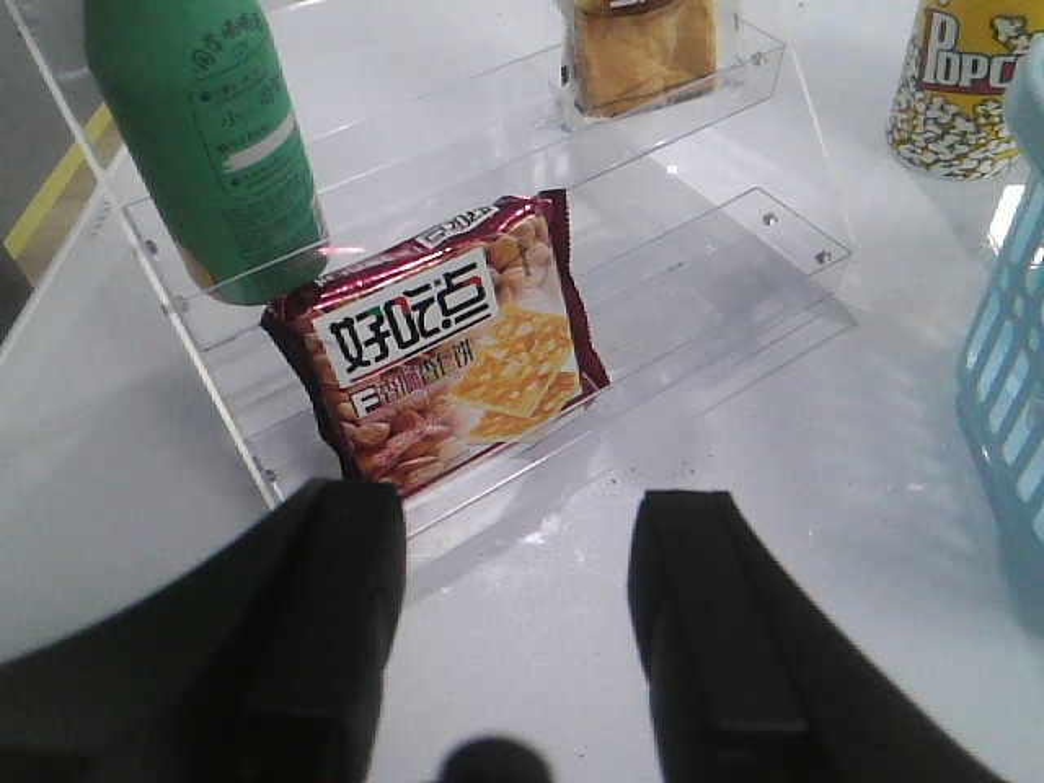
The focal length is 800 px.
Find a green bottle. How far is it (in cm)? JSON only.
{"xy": [186, 72], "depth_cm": 28.2}
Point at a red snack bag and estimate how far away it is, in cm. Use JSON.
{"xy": [436, 351], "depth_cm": 35.7}
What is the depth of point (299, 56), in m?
0.72
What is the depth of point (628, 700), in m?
0.34
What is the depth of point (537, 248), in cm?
36.7
